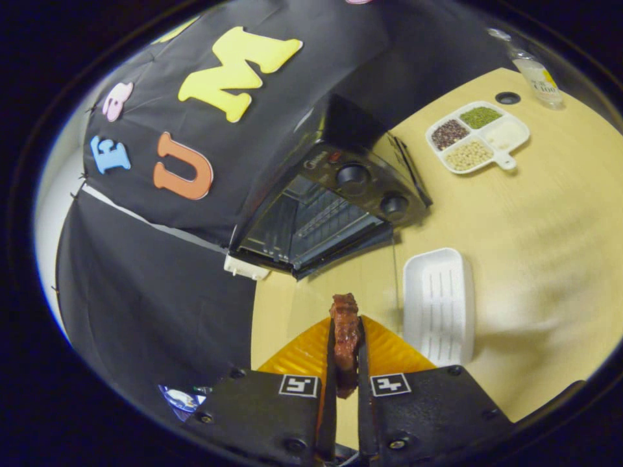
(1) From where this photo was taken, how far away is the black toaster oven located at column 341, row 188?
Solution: about 22.5 cm
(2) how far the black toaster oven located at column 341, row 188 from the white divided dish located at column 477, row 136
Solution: about 24.9 cm
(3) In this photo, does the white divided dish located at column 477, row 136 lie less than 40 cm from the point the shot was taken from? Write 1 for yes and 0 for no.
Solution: 1
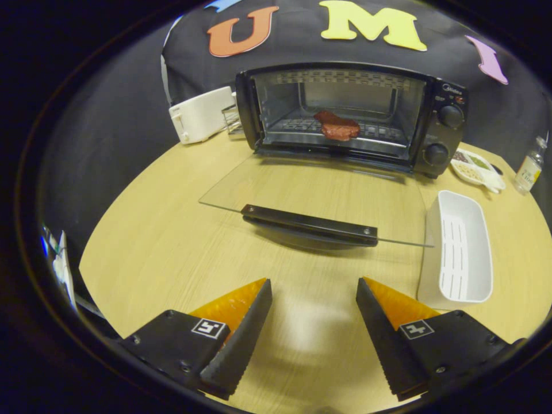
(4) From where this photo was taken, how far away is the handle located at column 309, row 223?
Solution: about 16.0 cm
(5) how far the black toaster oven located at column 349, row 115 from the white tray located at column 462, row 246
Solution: about 41.7 cm
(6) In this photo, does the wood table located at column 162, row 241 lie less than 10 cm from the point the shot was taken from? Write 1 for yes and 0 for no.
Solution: 0
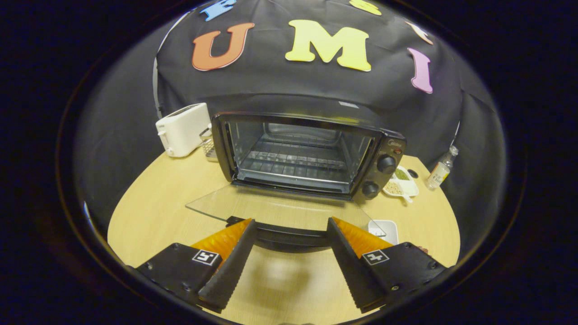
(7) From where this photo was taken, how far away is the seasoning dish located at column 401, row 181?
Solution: about 36.1 cm
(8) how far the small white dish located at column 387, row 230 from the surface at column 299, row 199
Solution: about 21.4 cm
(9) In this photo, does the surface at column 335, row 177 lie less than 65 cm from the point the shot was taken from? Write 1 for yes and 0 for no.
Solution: 1
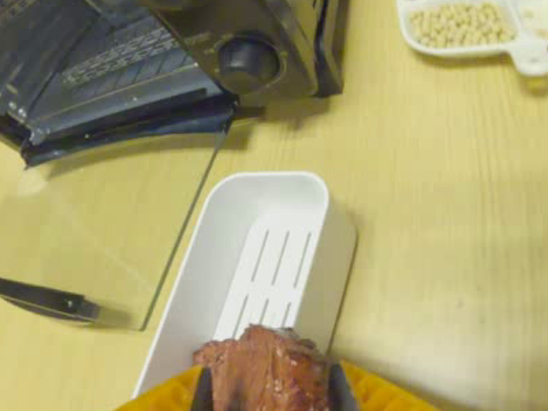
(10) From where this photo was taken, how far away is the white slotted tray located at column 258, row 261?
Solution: about 24.1 cm
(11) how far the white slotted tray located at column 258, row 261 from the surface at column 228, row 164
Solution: about 10.0 cm
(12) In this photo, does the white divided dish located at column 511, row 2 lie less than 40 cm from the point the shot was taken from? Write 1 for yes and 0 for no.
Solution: 1
